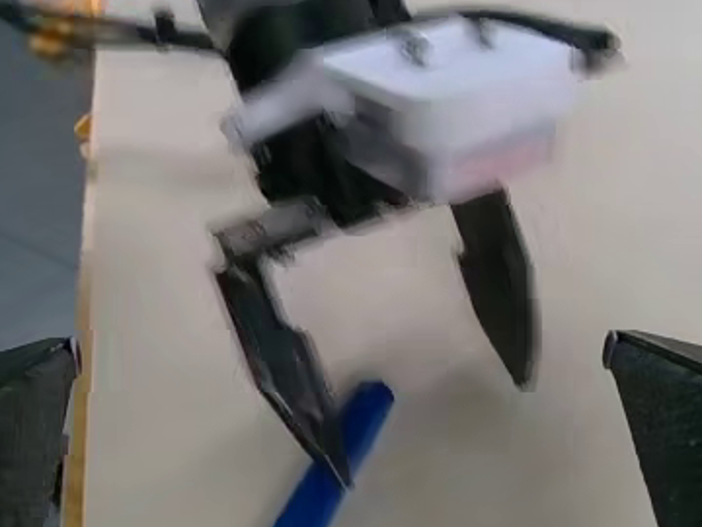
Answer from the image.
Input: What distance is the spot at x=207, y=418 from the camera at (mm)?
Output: Approx. 249 millimeters.
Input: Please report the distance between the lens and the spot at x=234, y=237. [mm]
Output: Approx. 214 millimeters.
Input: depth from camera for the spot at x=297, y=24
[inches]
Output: Approx. 8.6 inches.
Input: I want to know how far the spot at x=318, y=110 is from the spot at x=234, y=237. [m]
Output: Approx. 0.045 meters.
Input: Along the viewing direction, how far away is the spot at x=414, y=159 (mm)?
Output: Approx. 162 millimeters.
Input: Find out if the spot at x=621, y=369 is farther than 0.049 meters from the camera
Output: Yep.
